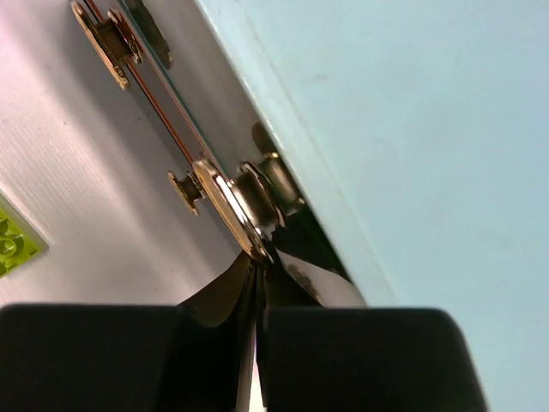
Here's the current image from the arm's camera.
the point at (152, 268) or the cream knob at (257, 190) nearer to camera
cream knob at (257, 190)
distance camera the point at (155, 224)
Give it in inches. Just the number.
11.1
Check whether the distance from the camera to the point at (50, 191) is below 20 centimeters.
No.
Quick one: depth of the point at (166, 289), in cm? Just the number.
29.0
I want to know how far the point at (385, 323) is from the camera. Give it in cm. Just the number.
3.3
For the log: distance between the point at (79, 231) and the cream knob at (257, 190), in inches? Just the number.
8.8
